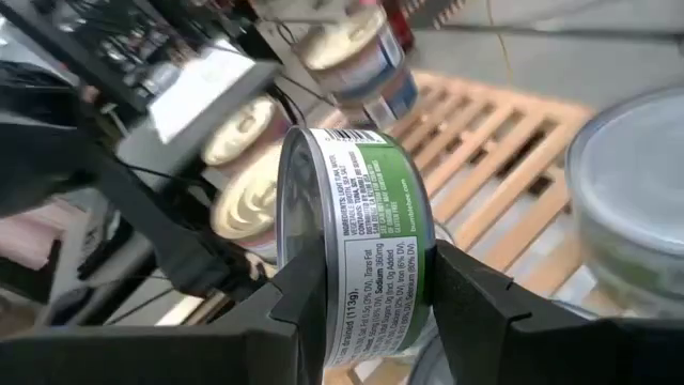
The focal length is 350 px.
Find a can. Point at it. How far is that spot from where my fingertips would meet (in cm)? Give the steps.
Where the fingertips would meet: at (380, 253), depth ≈ 10.9 cm
Can: at (353, 197), depth ≈ 9.6 cm
Ahead = object depth - fingertip depth = 9.6 - 10.9 = -1.3 cm
Right of the fingertips ≈ -0.9 cm
Down from the fingertips ≈ -1.8 cm
Straight-line distance = sqrt(ahead^2 + right^2 + down^2) = sqrt((-1.3)^2 + (-0.9)^2 + (-1.8)^2) = 2.4 cm
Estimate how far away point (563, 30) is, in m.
1.893
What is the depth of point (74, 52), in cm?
60.5
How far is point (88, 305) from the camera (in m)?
0.708
